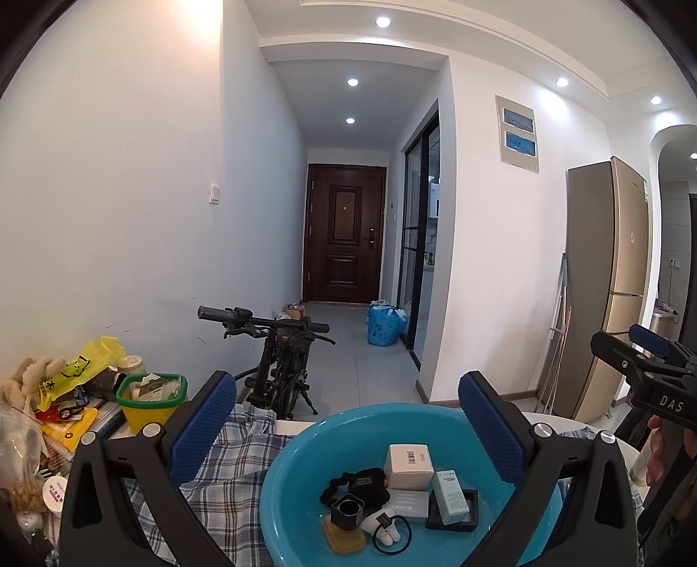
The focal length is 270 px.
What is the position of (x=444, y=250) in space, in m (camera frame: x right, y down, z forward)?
(0.586, -0.269, 1.545)

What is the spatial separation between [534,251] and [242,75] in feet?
6.847

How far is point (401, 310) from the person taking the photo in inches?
110.69

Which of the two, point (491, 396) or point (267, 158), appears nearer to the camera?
point (491, 396)

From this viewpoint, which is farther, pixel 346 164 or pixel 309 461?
pixel 346 164

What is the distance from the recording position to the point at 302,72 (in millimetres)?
1586

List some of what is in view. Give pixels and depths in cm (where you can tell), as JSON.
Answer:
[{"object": "amber soap bar", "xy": [342, 539]}, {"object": "pale green carton", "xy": [451, 497], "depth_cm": 24.7}, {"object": "yellow bin", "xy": [150, 404], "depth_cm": 31.9}, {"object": "small black cube", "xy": [347, 510], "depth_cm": 23.3}, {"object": "hair tie", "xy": [392, 534]}, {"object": "blue basin", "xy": [305, 441], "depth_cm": 30.1}]

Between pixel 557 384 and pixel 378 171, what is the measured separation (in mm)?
3650

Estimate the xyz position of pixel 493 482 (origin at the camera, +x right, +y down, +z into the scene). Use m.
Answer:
(0.207, 0.268, 0.270)

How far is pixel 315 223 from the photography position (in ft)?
13.121

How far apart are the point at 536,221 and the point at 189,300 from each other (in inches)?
78.56

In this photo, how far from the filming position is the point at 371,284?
4.216 metres

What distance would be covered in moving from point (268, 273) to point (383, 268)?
218.4 cm

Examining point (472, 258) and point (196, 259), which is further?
point (472, 258)

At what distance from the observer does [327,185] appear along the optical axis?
387.0cm

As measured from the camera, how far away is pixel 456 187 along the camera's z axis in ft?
4.447

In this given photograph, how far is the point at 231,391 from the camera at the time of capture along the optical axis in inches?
4.21

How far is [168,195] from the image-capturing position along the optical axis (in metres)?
0.757
